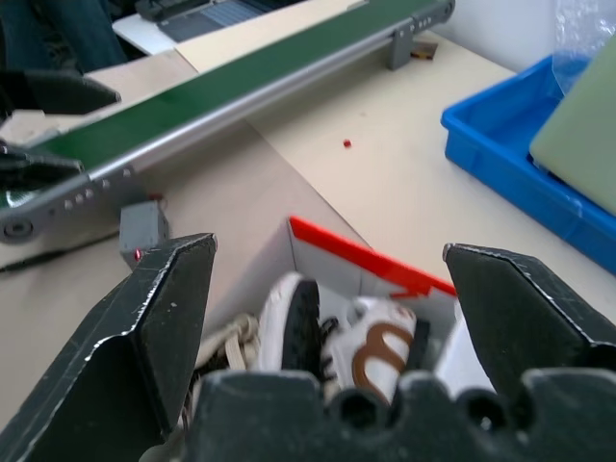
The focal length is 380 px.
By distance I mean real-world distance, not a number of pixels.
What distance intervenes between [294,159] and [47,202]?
26.9 centimetres

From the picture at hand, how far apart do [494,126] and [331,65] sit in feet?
0.74

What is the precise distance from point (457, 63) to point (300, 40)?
256 millimetres

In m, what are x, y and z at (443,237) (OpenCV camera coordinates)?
(0.143, 0.006, 0.392)

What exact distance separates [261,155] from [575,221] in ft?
1.14

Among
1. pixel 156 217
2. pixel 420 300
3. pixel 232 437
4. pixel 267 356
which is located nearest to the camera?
pixel 232 437

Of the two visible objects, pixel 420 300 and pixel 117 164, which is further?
pixel 117 164

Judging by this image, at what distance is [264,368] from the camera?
9.15 inches

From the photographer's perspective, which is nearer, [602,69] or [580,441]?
[580,441]

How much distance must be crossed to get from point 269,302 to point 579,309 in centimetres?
21.5

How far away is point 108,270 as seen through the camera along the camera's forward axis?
1.259 ft

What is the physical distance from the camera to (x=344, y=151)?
0.49m

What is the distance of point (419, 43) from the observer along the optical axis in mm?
630

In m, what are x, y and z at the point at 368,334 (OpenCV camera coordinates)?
(0.046, 0.074, 0.271)

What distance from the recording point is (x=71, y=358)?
55mm

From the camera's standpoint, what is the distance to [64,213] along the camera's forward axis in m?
0.37

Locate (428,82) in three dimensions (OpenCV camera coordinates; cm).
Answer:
(18.8, -22.4, 57.1)

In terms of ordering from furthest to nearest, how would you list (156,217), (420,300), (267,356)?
1. (156,217)
2. (420,300)
3. (267,356)

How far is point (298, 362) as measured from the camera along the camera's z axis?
9.26 inches

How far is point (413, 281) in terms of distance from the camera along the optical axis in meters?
0.28

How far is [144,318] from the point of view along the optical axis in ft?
0.20

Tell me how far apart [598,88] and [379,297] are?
0.25 m

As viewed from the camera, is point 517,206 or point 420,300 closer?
point 420,300
